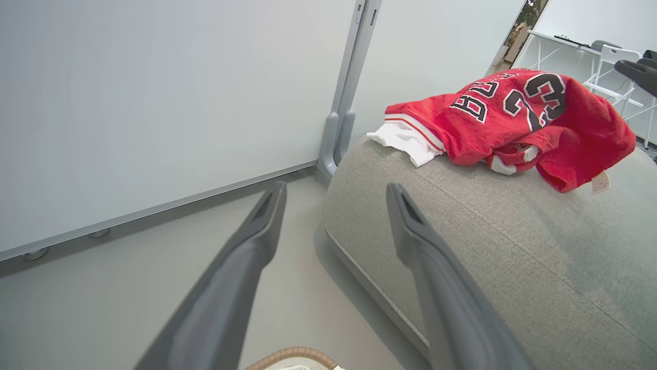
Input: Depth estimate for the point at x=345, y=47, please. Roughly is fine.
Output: Roughly 60 cm
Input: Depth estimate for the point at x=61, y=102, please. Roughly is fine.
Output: Roughly 32 cm
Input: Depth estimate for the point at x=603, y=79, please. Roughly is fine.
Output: Roughly 232 cm
